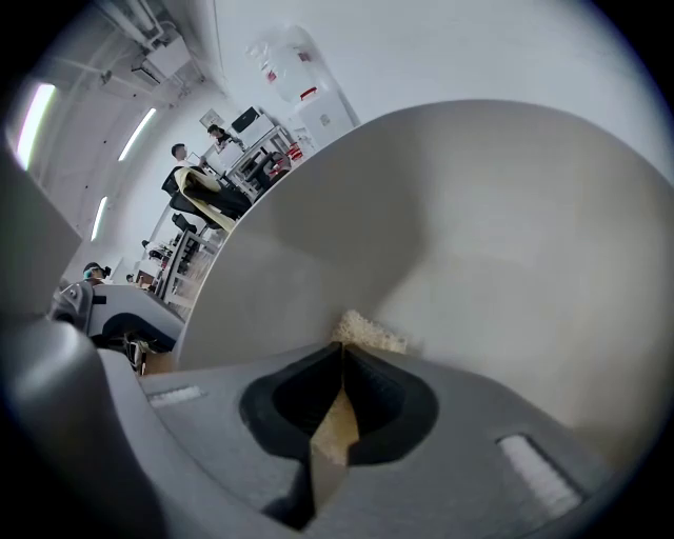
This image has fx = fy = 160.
Q: Where along the depth axis is the pale yellow scrub sponge at (370, 331), counting from the camera?
A: approximately 12.0cm
Q: Taking depth into account, what's the distance between the spot at pixel (329, 239) and the pale yellow scrub sponge at (370, 331)?
A: approximately 7.8cm
Q: What is the depth value of the spot at pixel (326, 234)?
A: approximately 11.5cm
Q: If I'm looking through this camera, how far away is the spot at pixel (219, 296)?
A: approximately 9.1cm
Q: depth of the spot at pixel (360, 183)
A: approximately 10.5cm
Q: Quick one: depth of the spot at pixel (329, 239)?
A: approximately 11.7cm
